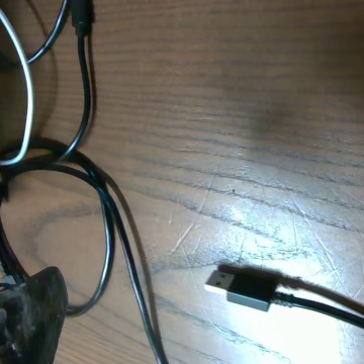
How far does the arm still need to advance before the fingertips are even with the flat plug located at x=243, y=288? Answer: 55 mm
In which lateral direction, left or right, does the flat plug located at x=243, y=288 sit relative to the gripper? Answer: Right
